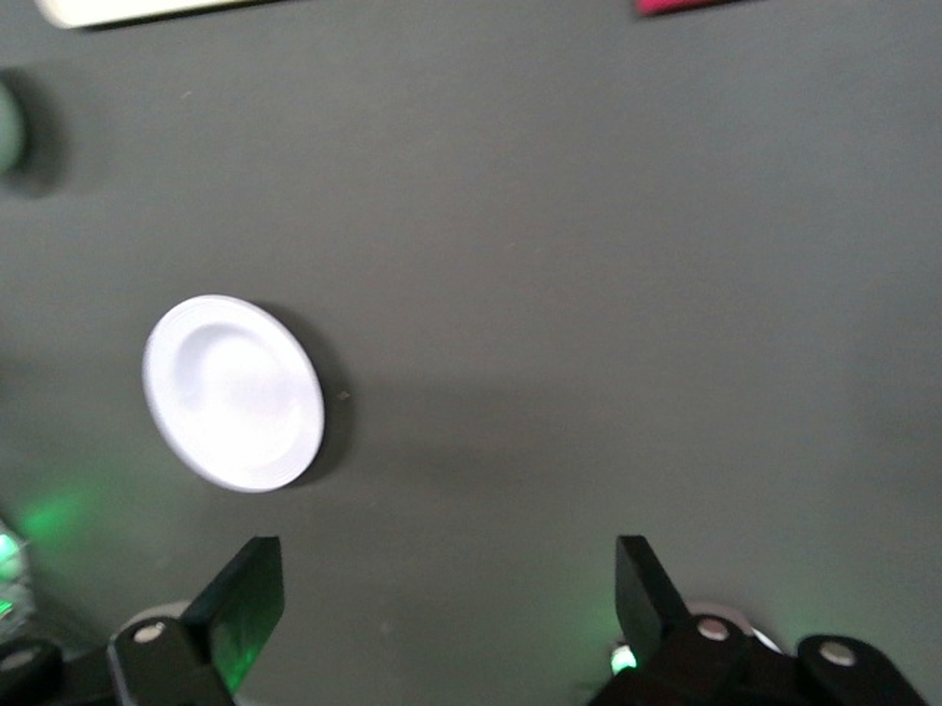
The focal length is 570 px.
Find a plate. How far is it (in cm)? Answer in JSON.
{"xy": [230, 381], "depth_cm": 61.7}
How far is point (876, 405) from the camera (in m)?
0.457
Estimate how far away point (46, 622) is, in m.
0.868
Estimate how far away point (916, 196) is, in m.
0.412
